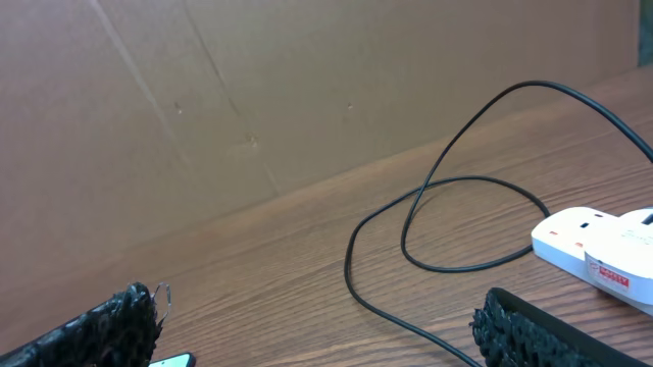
The TCP must translate sideways to align with the white adapter, by 19.6 cm right.
For the fingertips to be even with the white adapter, the arm must advance 12.8 cm.
